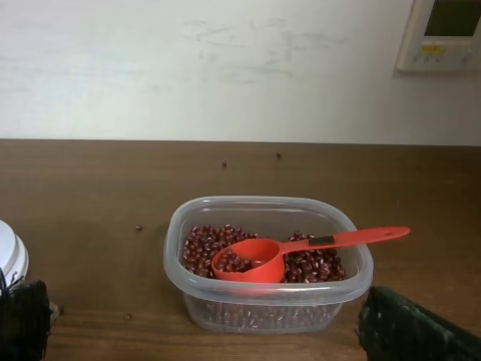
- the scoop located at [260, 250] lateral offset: 42 mm right
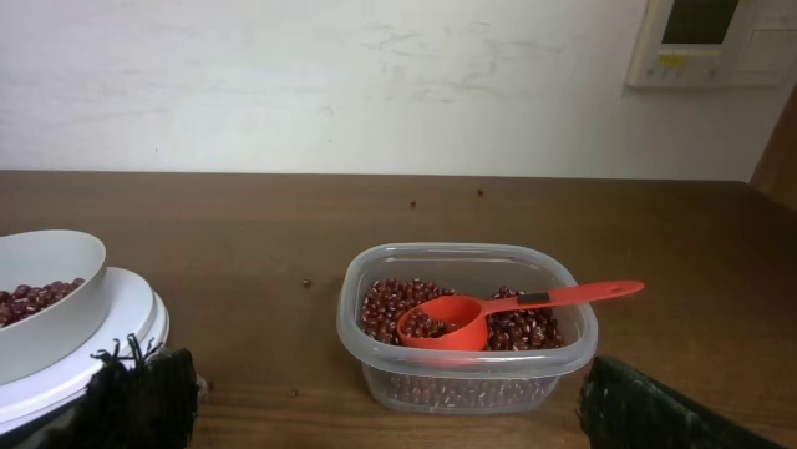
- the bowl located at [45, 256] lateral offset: 265 mm left
